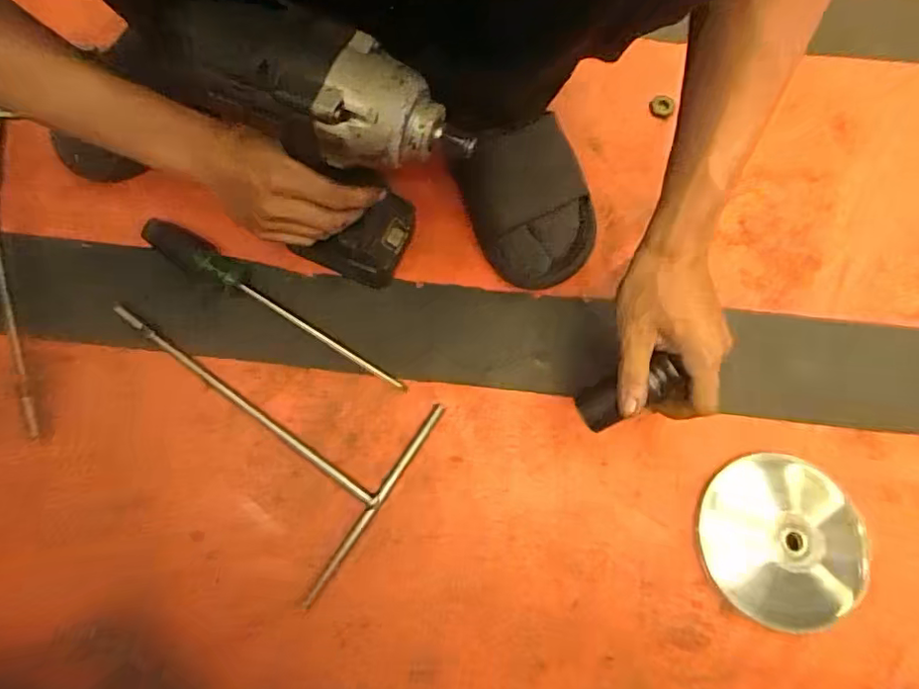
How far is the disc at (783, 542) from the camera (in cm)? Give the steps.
Edge pixels: (784, 455), (785, 634)
Real span across the line of sight ~ 14.8 cm
Span in the image = sqrt((785 - 784)**2 + (634 - 455)**2) = 179 px
Focal length ~ 560 px
Depth = focal length * real span / span in the image = 560 * 14.8 / 179 = 46.3 cm
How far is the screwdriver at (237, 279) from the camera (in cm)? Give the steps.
Edge pixels: (143, 226), (406, 385)
Real span across the line of sight ~ 29.0 cm
Span in the image = sqrt((406 - 143)**2 + (385 - 226)**2) = 307 px
Depth = focal length * real span / span in the image = 560 * 29.0 / 307 = 52.9 cm
